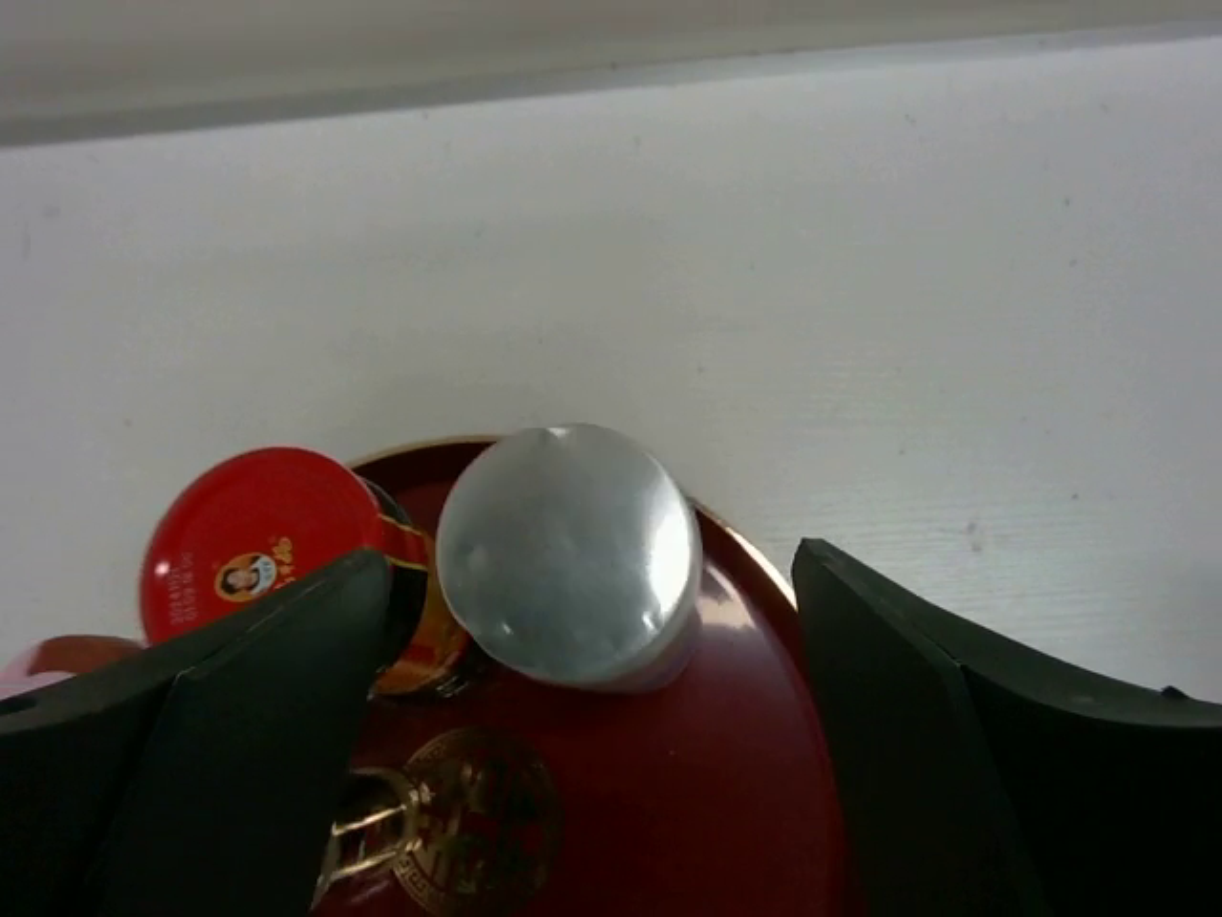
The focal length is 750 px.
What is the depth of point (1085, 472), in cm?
30.7
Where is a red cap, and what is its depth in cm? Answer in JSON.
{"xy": [256, 543], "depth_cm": 18.8}
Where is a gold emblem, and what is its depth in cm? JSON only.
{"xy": [449, 822], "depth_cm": 28.9}
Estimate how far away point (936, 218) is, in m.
0.348
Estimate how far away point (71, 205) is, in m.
0.405
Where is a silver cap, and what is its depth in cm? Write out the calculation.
Location: (569, 554)
Edges: (435, 552), (701, 561)
Apparent size = sqrt((701 - 435)^2 + (561 - 552)^2) = 266 px
True size ≈ 5.9 cm
Distance = focal length * true size / apparent size = 750 * 5.9 / 266 = 16.6 cm
